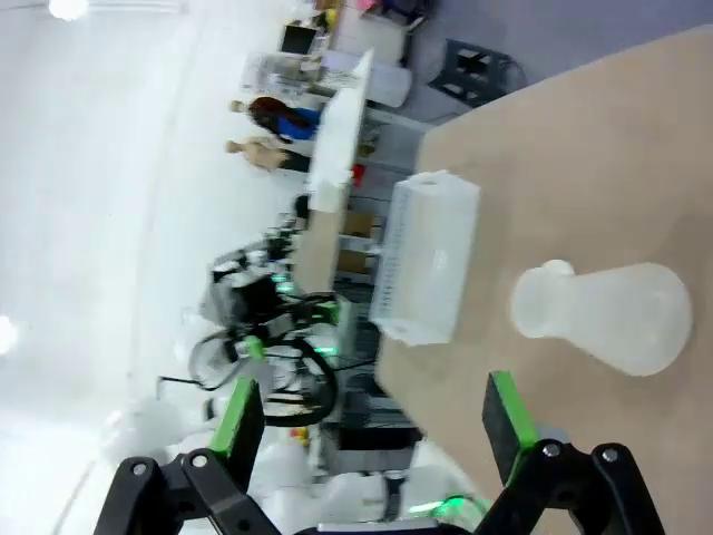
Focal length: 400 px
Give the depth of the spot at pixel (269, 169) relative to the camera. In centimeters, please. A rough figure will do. ~389 cm.
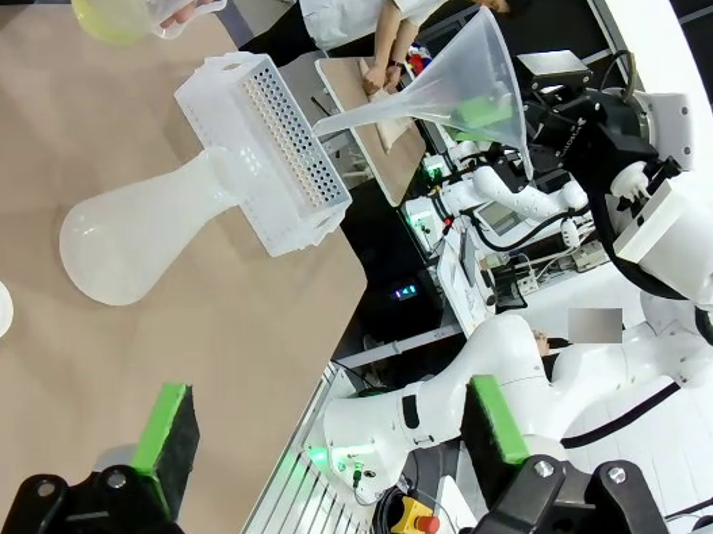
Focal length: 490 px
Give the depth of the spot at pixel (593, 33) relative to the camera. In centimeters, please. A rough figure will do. ~359 cm.
